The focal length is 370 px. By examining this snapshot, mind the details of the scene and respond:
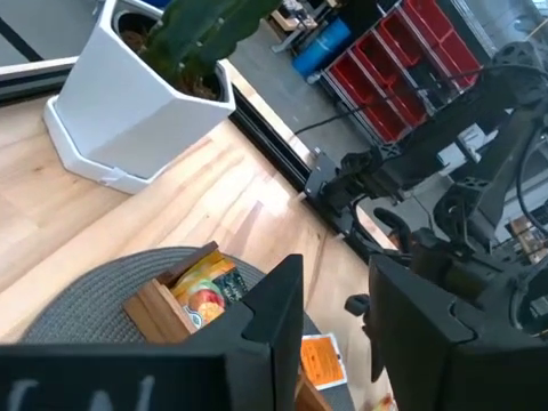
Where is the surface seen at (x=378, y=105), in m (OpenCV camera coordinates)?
(1.249, -1.192, 4.326)

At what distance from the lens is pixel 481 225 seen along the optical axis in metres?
0.426

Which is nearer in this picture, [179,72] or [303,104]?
[179,72]

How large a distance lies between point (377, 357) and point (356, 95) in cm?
419.8

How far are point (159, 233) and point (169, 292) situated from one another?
0.366 feet

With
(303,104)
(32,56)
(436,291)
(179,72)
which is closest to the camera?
(436,291)

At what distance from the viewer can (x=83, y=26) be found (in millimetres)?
1942

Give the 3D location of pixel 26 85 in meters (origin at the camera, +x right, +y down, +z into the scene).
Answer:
(-0.233, -0.114, 0.368)

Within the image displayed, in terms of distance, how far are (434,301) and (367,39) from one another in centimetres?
450.7

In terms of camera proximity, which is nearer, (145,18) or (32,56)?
(145,18)

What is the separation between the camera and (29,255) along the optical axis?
0.980 feet

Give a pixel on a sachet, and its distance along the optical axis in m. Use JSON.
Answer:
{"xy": [204, 290], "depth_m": 0.324}

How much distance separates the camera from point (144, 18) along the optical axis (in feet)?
1.193

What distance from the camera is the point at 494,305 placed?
1.190 feet

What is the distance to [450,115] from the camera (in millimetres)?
553

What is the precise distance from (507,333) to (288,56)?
4604mm

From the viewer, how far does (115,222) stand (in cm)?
37.2

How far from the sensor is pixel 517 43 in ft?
1.619
